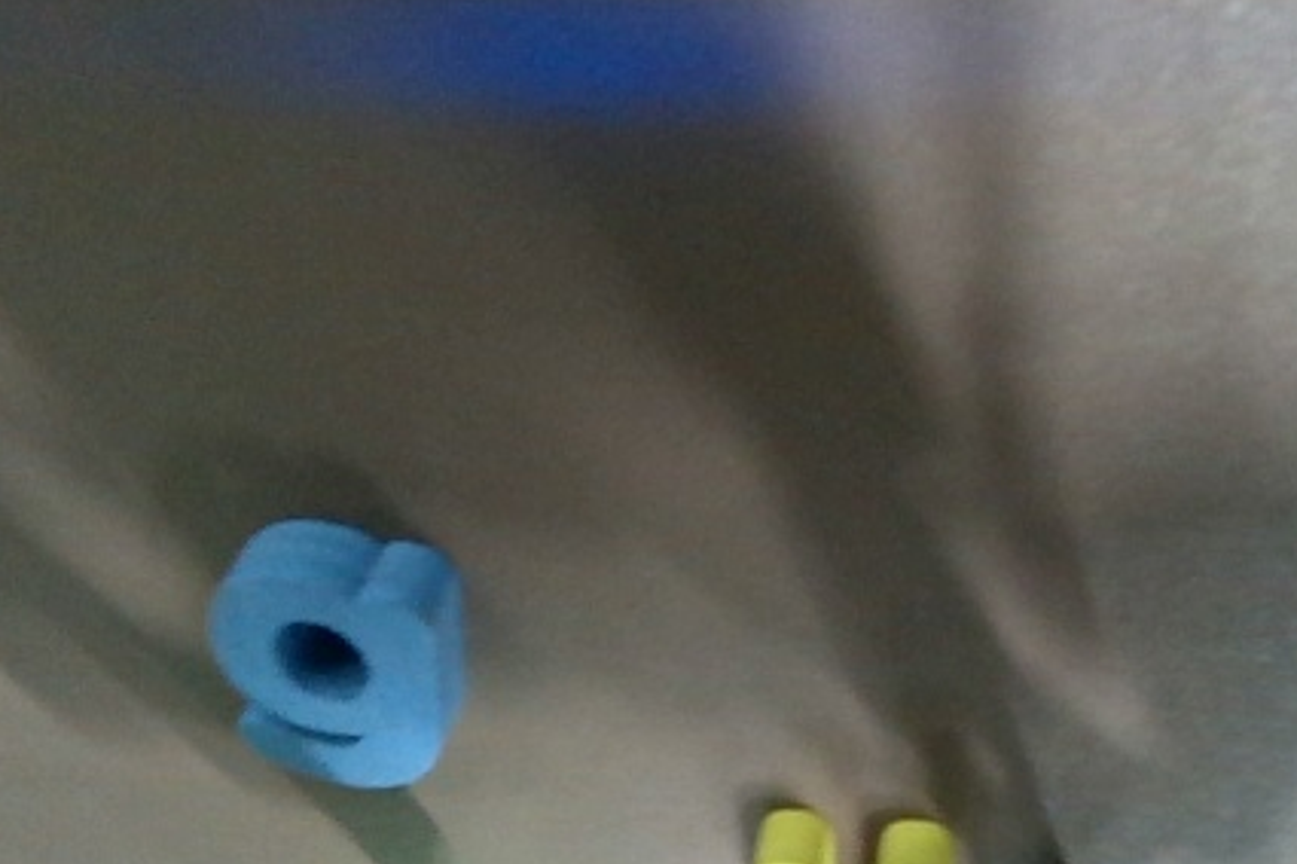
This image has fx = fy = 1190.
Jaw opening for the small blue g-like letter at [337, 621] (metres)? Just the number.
0.024
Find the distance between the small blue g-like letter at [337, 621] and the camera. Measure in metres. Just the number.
0.114
